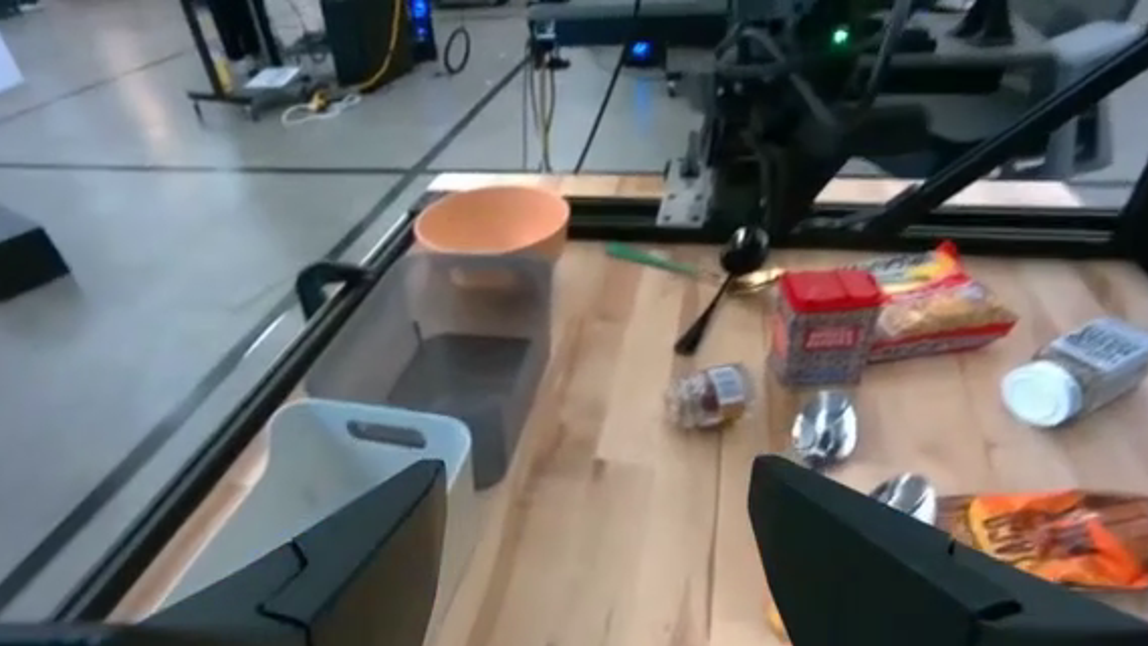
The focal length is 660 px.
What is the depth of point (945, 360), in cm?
52.3
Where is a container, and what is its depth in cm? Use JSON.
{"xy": [341, 443], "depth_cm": 42.7}
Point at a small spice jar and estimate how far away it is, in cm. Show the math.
Position in the image: (1090, 366)
Endpoints: (1065, 334), (1101, 406)
Span in pixels = sqrt((1101 - 1065)**2 + (406 - 334)**2) = 80 px
True span ~ 5.4 cm
Distance = focal length * true span / span in pixels = 660 * 5.4 / 80 = 44.6 cm
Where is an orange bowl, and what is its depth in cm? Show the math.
Position in the image: (493, 221)
Endpoints: (421, 215), (566, 226)
Span in pixels = sqrt((566 - 421)**2 + (226 - 215)**2) = 145 px
True span ~ 14.7 cm
Distance = focal length * true span / span in pixels = 660 * 14.7 / 145 = 66.9 cm
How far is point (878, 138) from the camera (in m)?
0.369
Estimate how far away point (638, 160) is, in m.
3.077
